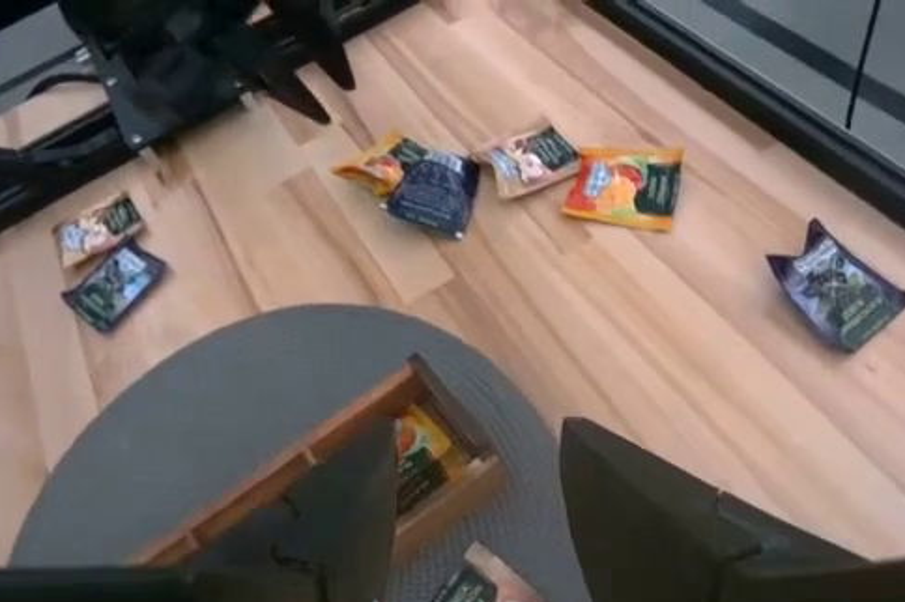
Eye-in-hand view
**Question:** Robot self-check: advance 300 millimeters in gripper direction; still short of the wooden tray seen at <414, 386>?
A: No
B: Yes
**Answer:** A

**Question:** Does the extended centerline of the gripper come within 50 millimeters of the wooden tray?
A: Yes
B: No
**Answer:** B

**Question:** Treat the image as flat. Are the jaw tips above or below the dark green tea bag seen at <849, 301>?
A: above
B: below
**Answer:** B

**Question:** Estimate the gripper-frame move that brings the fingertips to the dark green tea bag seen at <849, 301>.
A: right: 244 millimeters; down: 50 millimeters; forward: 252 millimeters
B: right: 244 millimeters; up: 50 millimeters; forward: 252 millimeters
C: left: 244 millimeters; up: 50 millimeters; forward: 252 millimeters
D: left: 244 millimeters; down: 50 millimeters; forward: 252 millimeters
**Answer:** A

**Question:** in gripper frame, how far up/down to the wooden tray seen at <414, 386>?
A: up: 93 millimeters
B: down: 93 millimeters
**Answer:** B

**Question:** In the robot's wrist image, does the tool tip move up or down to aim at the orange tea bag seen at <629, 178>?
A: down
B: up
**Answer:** B

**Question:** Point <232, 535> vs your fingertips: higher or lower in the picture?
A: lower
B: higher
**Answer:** A

